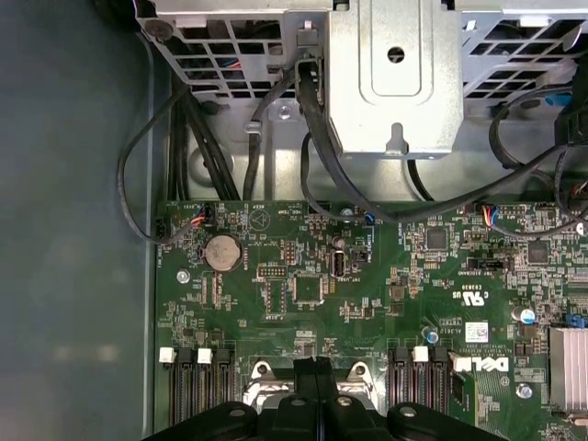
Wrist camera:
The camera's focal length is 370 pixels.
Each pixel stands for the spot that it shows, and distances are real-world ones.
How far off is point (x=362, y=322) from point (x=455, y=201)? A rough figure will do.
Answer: Roughly 8 cm
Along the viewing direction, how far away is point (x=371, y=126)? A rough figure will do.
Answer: Roughly 13 cm
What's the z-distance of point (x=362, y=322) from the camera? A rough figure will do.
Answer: Roughly 21 cm
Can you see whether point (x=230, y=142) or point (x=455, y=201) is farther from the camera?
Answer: Point (x=230, y=142)
